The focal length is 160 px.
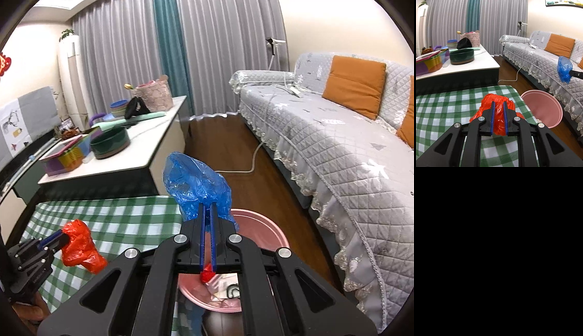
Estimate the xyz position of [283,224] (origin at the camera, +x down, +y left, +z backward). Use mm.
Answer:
(239, -333, -606)

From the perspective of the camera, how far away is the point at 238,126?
163.6cm

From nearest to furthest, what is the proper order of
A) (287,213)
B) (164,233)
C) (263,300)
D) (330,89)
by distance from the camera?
(263,300) → (164,233) → (287,213) → (330,89)

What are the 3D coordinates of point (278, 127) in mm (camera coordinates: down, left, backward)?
(-213, -361, -728)

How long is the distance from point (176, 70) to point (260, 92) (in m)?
1.221

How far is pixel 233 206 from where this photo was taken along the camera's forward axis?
2.447 ft

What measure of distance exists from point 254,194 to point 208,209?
28.33 inches

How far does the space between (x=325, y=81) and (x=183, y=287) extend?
1557mm

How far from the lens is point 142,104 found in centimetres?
69.5

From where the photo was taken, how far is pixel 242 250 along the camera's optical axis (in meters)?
0.069

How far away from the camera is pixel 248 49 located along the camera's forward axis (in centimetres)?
160.0

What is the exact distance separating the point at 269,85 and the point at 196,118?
1.081 meters

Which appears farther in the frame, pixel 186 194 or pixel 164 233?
pixel 164 233

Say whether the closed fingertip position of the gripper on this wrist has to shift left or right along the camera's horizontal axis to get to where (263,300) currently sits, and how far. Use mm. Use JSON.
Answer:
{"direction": "right", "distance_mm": 19}

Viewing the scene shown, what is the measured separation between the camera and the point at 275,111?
721 mm

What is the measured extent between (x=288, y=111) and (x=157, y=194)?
63.4 cm

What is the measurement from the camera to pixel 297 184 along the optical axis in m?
0.581

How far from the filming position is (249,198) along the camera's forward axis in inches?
30.30

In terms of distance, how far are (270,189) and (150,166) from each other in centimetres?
64.6

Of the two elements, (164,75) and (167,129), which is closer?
(167,129)

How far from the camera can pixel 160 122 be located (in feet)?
2.128

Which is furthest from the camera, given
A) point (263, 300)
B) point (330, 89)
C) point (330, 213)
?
point (330, 89)

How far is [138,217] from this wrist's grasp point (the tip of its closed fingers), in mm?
290

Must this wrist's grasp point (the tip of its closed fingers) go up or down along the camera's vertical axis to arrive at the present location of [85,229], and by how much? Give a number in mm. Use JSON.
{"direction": "down", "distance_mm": 57}

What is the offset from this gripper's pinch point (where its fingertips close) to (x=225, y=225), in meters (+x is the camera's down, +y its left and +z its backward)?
(-0.002, -0.011, 0.036)

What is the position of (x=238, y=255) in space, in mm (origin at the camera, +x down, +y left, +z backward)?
(42, -16, -69)

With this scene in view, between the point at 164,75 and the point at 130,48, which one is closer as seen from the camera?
the point at 164,75
